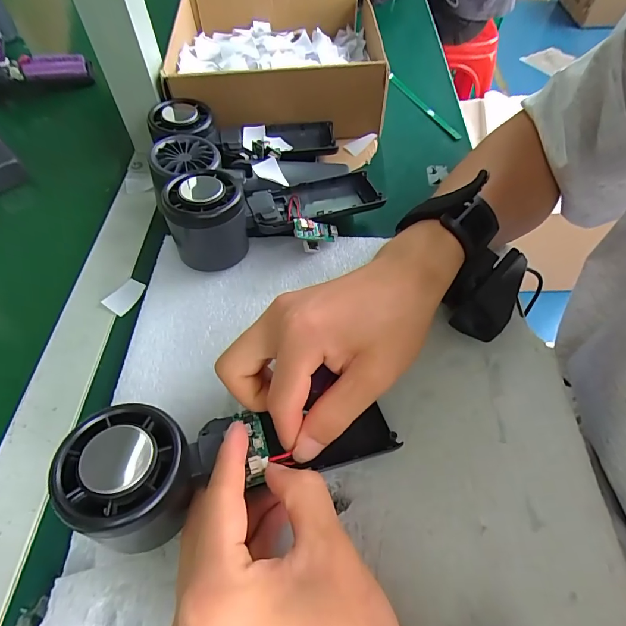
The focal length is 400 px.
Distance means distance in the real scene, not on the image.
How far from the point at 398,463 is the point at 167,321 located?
0.586 ft

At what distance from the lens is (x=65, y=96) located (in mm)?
501

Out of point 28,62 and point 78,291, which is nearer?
point 78,291

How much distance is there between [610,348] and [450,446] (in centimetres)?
12.1

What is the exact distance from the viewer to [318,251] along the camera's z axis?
311 mm

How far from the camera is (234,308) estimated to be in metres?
0.290

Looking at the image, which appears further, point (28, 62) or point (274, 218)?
point (28, 62)

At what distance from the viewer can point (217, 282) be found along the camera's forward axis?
0.301m

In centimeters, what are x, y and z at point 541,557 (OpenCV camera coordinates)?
(11.4, 12.3, 20.3)

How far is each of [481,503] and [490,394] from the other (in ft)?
0.214

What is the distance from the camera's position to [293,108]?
1.232 feet

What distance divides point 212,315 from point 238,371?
92 mm

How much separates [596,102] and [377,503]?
279 millimetres

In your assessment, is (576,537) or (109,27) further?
(109,27)

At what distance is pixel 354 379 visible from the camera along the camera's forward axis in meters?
0.195

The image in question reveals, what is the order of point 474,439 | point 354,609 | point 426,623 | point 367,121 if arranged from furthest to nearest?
point 367,121, point 474,439, point 426,623, point 354,609

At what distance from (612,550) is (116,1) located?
0.467 meters

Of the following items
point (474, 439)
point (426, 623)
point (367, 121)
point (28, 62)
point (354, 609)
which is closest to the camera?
point (354, 609)

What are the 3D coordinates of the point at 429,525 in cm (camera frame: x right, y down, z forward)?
(6.1, 11.2, 21.4)

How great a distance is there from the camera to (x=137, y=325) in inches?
11.08

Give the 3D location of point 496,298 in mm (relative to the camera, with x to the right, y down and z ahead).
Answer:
(114, -9, 251)

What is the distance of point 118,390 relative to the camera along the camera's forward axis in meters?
0.255

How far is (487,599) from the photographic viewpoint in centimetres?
19.4
